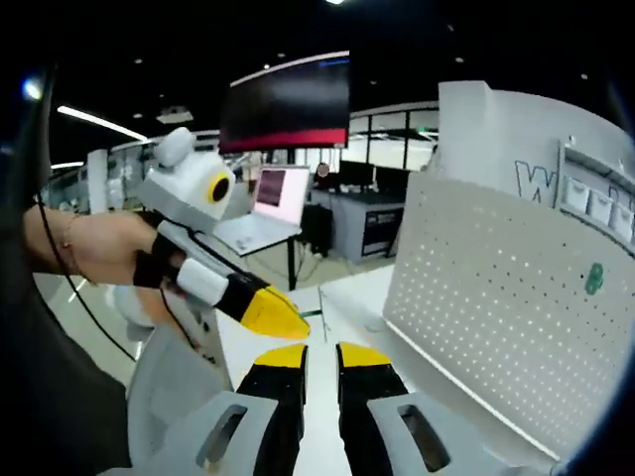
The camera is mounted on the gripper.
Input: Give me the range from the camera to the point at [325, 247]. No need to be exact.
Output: 284 centimeters
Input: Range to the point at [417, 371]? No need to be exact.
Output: 35 centimeters
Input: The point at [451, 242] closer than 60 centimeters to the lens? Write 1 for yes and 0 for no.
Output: 1
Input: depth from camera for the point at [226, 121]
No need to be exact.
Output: 72 centimeters
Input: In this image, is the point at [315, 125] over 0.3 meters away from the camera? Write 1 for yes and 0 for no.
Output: 1
